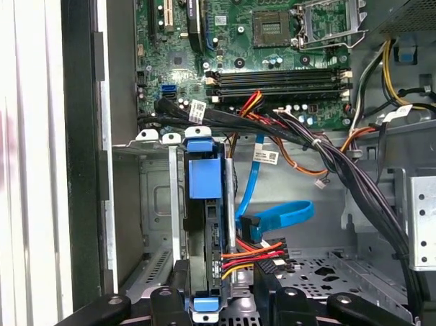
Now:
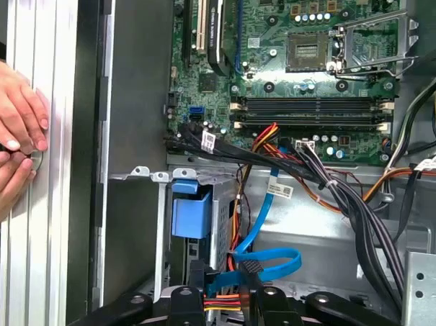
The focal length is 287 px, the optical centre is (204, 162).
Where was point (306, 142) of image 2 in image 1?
[282, 110]
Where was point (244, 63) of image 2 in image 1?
[215, 40]
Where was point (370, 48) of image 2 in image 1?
[325, 25]
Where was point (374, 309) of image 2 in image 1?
[350, 258]
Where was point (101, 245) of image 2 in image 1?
[109, 220]
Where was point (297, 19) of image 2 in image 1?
out of view
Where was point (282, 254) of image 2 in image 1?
[291, 207]
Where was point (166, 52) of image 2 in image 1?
[130, 30]
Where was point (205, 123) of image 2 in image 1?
[180, 100]
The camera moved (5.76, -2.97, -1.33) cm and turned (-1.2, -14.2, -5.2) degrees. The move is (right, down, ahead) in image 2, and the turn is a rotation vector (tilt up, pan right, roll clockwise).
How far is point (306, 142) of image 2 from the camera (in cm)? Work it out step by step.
Same point in image 1: (282, 110)
Lens distortion: small
With the camera's turn undone = (282, 110) rotated by (1.2, 14.2, 5.2) degrees = (372, 109)
Parallax in x = 372 − 306 = 66 px
Pixels from centre = 372 − 204 = 168 px
Depth = (focal length × move right − pixels from centre × move ahead) ÷ parallax = (287 × 5.76 − 168 × (-1.33)) ÷ 66 = (1653.12 − (-223.44)) ÷ 66 = 1876.56 ÷ 66 = 28.4 cm
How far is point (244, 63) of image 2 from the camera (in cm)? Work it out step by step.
Same point in image 1: (215, 40)
Lens distortion: small
With the camera's turn undone = (215, 40) rotated by (1.2, 14.2, 5.2) degrees = (301, 32)
Parallax in x = 301 − 244 = 57 px
Pixels from centre = 301 − 204 = 97 px
Depth = (focal length × move right − pixels from centre × move ahead) ÷ parallax = (287 × 5.76 − 97 × (-1.33)) ÷ 57 = (1653.12 − (-129.01)) ÷ 57 = 1782.13 ÷ 57 = 31.3 cm
